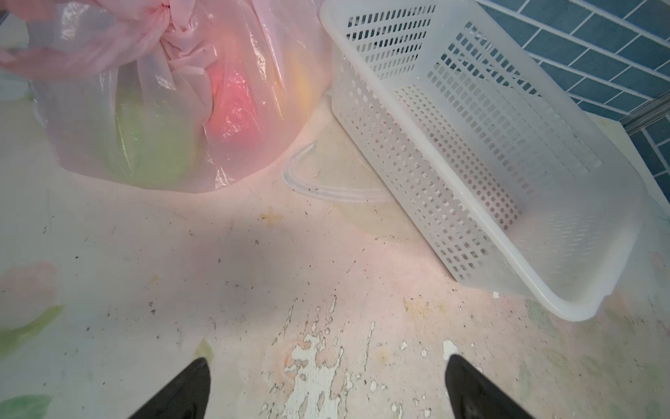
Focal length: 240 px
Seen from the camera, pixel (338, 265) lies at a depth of 0.261 m.
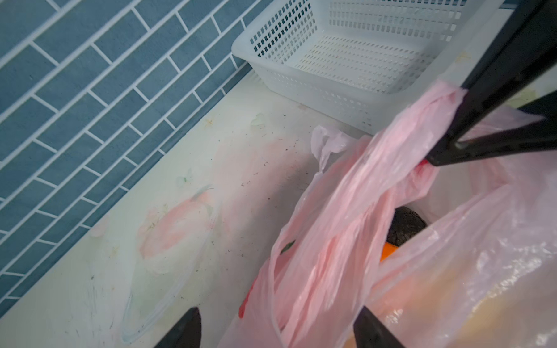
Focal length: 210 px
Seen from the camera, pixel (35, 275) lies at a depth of 0.444 m.
